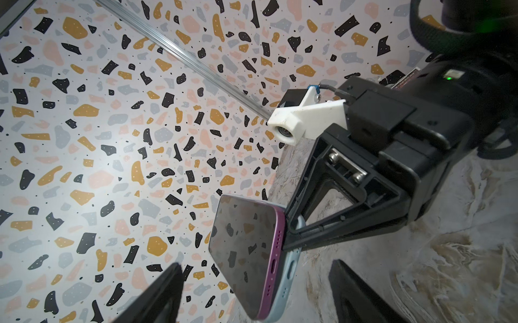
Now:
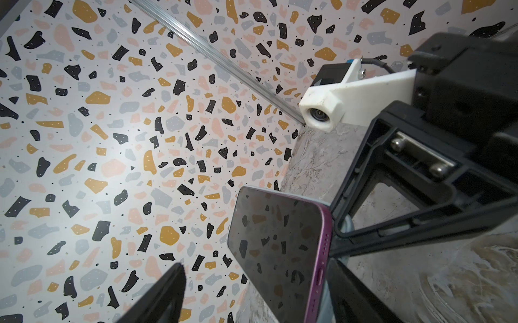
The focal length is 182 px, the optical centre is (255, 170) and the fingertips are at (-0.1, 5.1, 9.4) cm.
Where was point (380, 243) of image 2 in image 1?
[320, 237]
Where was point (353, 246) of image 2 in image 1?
[301, 240]
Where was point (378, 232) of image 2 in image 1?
[319, 228]
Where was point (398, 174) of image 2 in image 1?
[337, 181]
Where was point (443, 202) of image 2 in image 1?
[360, 202]
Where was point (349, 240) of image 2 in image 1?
[299, 235]
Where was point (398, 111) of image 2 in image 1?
[334, 131]
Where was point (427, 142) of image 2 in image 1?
[350, 156]
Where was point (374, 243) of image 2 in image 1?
[316, 237]
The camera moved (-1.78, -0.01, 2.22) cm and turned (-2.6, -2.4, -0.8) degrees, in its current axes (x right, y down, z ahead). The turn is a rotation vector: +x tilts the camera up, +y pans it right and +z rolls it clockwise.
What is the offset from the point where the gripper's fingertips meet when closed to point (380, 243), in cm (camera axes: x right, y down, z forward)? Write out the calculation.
Match in image 1: (320, 237)
Lens distortion: small
Without the rotation = (320, 237) rotated by (2.6, 2.4, 0.8) degrees = (327, 230)
Shift in x = 327 - 380 = -53 px
Pixels from centre = 327 - 255 = 72 px
Depth = (focal length * move right - pixels from centre * move ahead) / shift = (182 * (-1.78) - 72 * 2.22) / (-53) = (-323.96 - 159.84) / (-53) = -483.8 / (-53) = 9.1 cm
Right of the camera ~ 6.3 cm
Down from the camera ~ 3.5 cm
From the fingertips = (right, down, depth) - fingertips = (6.3, 3.5, 9.1) - (-0.1, 5.1, 9.4) = (6.4, -1.6, -0.3) cm
Between the fingers? no
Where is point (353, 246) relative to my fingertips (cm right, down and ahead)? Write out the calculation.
Match in image 1: (301, 240)
Lens distortion: small
Without the rotation = (301, 240) rotated by (2.6, 2.4, 0.8) degrees = (307, 232)
Shift in x = 307 - 353 = -46 px
Pixels from centre = 307 - 255 = 52 px
Depth = (focal length * move right - pixels from centre * move ahead) / shift = (182 * (-1.78) - 52 * 2.22) / (-46) = (-323.96 - 115.44) / (-46) = -439.4 / (-46) = 9.6 cm
Right of the camera ~ 5.1 cm
Down from the camera ~ 3.8 cm
From the fingertips = (right, down, depth) - fingertips = (5.1, 3.8, 9.6) - (-0.1, 5.1, 9.4) = (5.2, -1.3, 0.2) cm
Between the fingers? no
